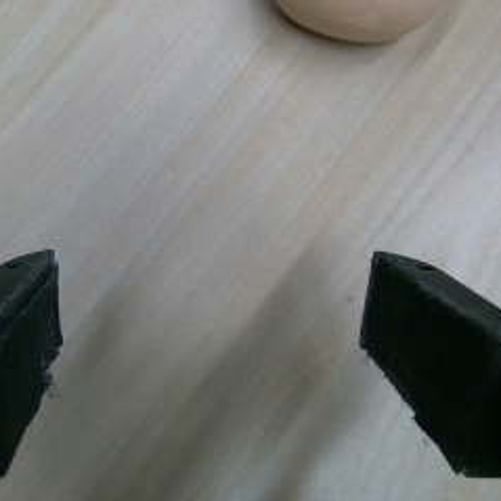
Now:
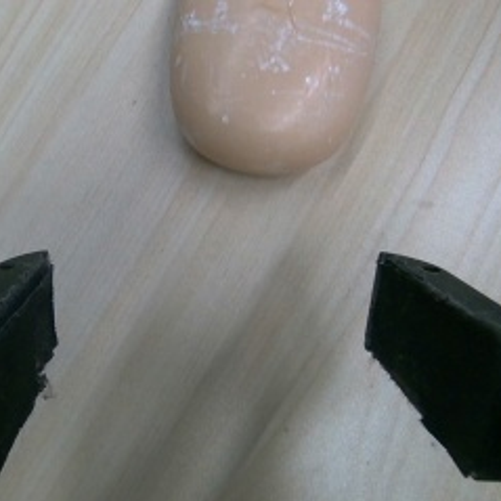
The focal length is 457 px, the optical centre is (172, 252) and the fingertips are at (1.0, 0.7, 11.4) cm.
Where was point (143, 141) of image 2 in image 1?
[223, 4]
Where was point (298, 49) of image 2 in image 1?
out of view
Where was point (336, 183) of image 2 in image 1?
[418, 67]
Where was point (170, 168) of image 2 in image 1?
[249, 32]
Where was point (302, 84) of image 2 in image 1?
out of view
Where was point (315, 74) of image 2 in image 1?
out of view
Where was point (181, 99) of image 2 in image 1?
out of view
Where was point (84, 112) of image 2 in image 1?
out of view
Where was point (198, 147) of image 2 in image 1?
[284, 9]
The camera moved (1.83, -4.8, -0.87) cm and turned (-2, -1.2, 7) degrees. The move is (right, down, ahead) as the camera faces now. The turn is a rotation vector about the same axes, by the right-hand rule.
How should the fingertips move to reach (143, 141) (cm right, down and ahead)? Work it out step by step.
Match in image 1: (223, 4)
Lens distortion: small
Without the rotation = (223, 4) rotated by (2, 1.2, -7) degrees = (202, -23)
Disparity in y = -23 − 141 = -164 px
Pixels from centre = -23 − 252 = -275 px
Depth = (focal length × move down − pixels from centre × move ahead) / disparity = (457 × (-4.8) − (-275) × (-0.87)) / (-164) = (-2193.6 − 239.25) / (-164) = -2432.85 / (-164) = 14.8 cm
Right of the camera = (x − centre x) × depth / focal length = (143 − 172) × 14.8 / 457 = -0.9 cm
Down from the camera = (y − centre y) × depth / focal length = (141 − 252) × 14.8 / 457 = -3.6 cm
From the fingertips = (right, down, depth) − fingertips = (-0.9, -3.6, 14.8) − (1.0, 0.7, 11.4) = (-1.9, -4.3, 3.4) cm
Would closing now pinch that exact spot? no
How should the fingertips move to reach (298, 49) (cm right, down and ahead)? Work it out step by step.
Match in image 1: out of view, so can't triangulate
Depth ≈ 11.9 cm
Right of the camera = (x − centre x) × depth / focal length = (298 − 172) × 11.9 / 457 = 3.3 cm
Down from the camera = (y − centre y) × depth / focal length = (49 − 252) × 11.9 / 457 = -5.3 cm
From the fingertips = (right, down, depth) − fingertips = (3.3, -5.3, 11.9) − (1.0, 0.7, 11.4) = (2.3, -6.0, 0.5) cm
Would closing now pinch that exact spot? no
